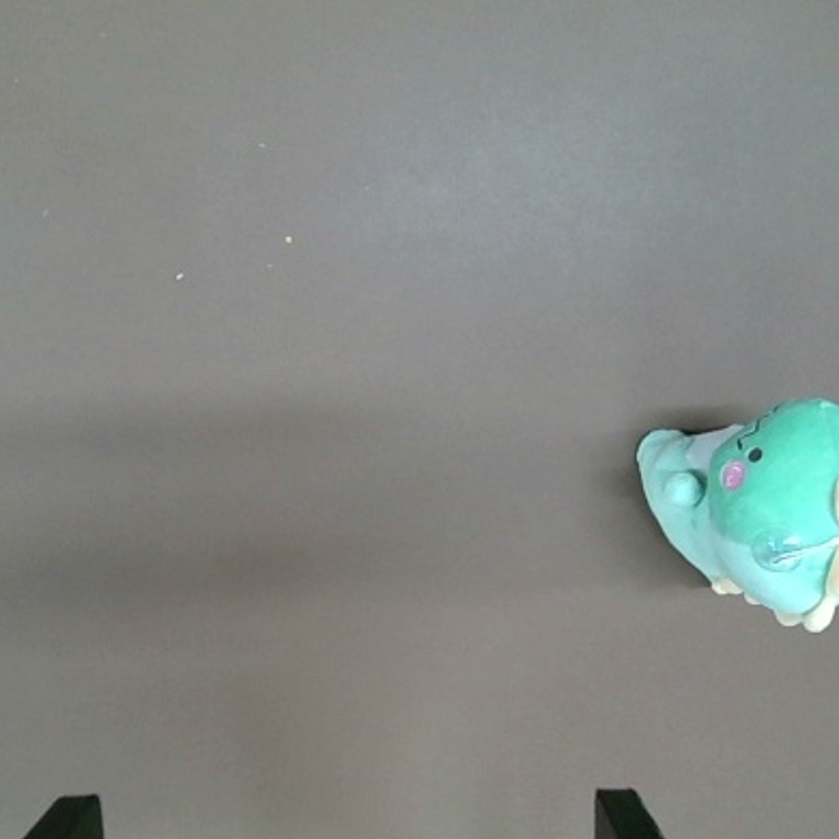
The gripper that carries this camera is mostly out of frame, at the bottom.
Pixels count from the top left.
Estimate the straight-line distance from the gripper tips to the toy @ (779, 506). Tell me briefly.
Straight-line range from the fingertips to the toy @ (779, 506): 36.8 cm.
